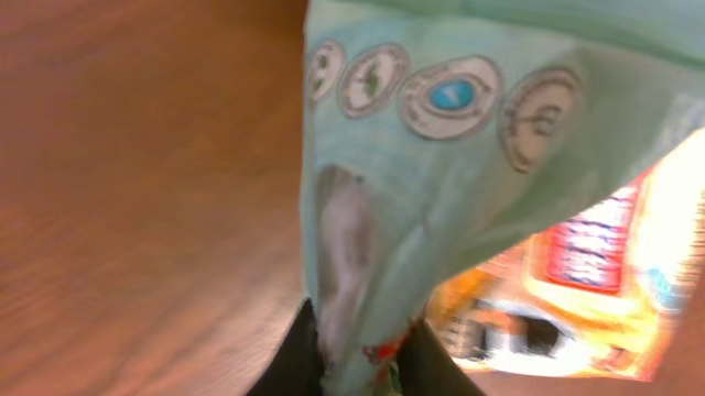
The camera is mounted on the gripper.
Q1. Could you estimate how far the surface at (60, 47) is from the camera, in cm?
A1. It's about 19.4 cm away.

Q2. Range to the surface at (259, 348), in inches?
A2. 9.0 in from the camera.

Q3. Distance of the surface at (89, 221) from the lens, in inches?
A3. It's roughly 8.3 in from the lens.

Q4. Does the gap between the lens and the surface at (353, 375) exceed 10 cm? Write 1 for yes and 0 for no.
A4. 0

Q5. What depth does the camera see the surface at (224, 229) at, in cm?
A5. Estimated at 21.4 cm.

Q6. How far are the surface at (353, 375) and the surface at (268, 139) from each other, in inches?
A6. About 6.3 in, straight-line.

